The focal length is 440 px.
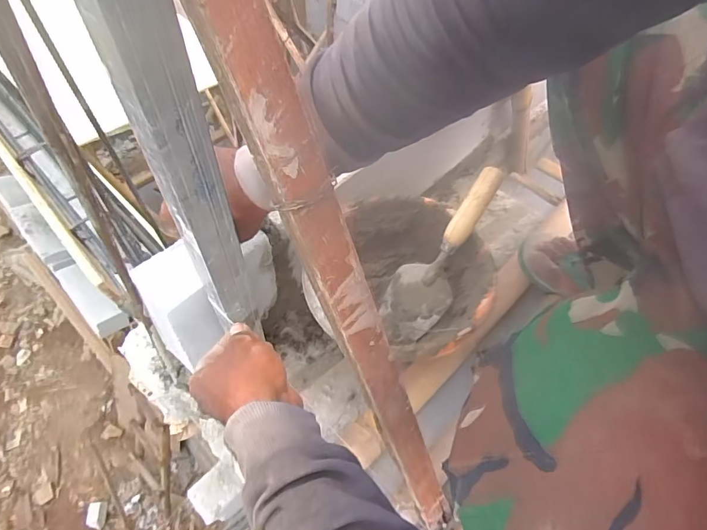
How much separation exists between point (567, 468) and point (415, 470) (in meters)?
0.324

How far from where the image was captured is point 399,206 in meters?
0.649

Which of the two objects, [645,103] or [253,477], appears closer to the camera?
[253,477]

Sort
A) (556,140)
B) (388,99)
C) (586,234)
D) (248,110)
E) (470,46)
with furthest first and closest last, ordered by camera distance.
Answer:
(586,234), (556,140), (388,99), (470,46), (248,110)

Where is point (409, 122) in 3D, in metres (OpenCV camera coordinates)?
(0.043, -0.110, 0.340)

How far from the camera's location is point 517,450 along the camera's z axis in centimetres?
19.9

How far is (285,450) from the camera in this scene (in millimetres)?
306

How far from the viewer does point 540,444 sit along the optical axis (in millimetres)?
192

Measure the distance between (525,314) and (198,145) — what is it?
601 millimetres

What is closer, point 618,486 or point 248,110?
point 618,486

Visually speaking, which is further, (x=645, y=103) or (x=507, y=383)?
(x=645, y=103)

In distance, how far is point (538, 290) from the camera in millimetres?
746

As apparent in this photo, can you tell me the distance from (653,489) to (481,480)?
71 mm

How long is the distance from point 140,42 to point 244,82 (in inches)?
2.05

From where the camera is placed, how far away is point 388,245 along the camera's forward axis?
2.291 ft

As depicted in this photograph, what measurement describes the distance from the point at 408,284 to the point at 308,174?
401 mm

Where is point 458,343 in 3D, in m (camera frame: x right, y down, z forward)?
(0.126, 0.095, 0.527)

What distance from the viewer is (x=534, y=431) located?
194mm

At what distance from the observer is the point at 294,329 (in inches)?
28.07

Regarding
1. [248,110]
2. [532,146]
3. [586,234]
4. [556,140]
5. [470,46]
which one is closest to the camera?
[248,110]

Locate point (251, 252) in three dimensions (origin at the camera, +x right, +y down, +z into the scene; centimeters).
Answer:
(-12.1, -1.5, 52.5)

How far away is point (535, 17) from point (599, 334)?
184 mm

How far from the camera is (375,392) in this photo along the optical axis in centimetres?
39.0
